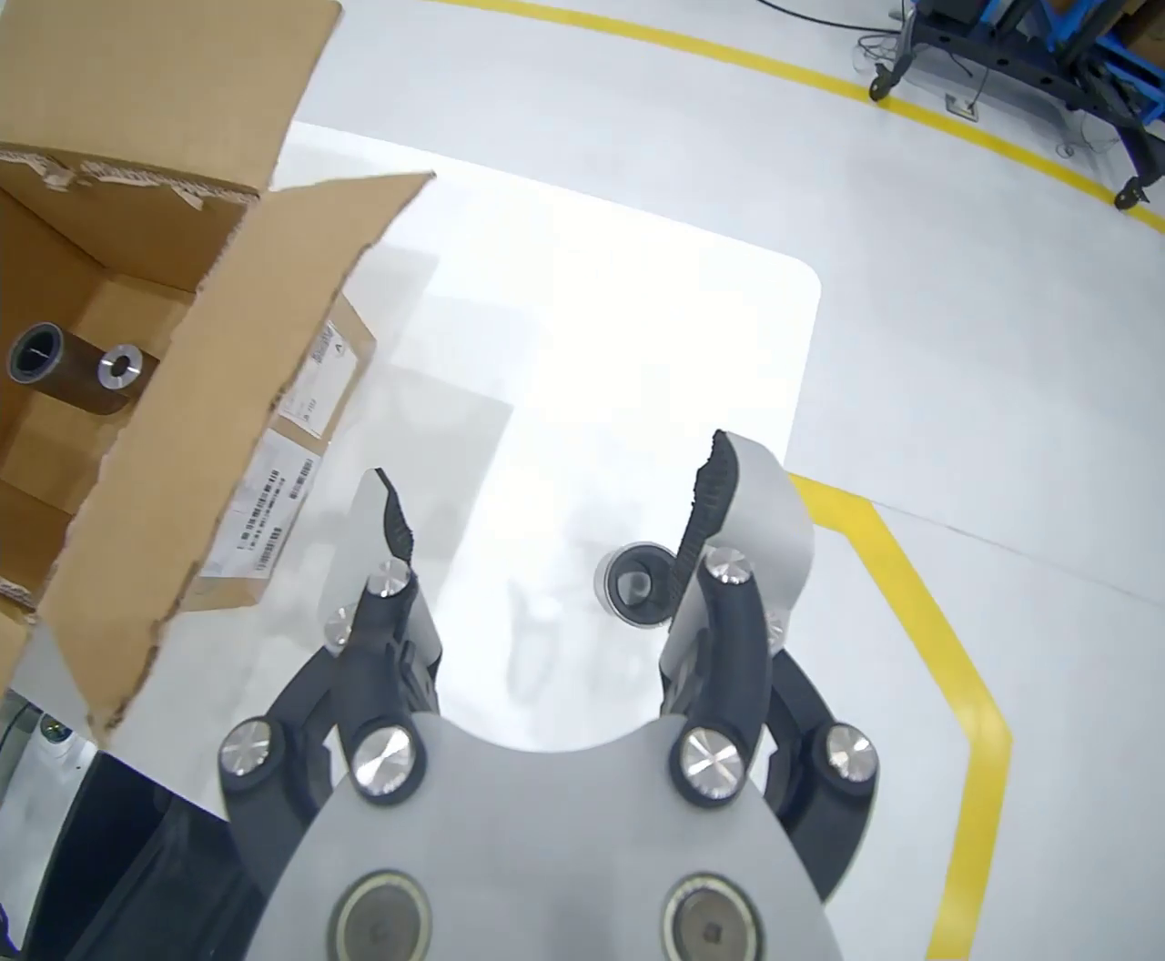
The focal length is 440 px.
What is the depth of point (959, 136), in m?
1.29
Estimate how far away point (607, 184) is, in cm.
120.6
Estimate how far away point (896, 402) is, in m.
1.02
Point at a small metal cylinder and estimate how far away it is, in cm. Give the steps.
Position in the image: (127, 369)
Opposite edges: (113, 391), (137, 346)
Span in pixels = sqrt((137 - 113)**2 + (391 - 346)**2) = 51 px
Real span ~ 3.7 cm
Depth = focal length * real span / span in pixels = 440 * 3.7 / 51 = 31.9 cm
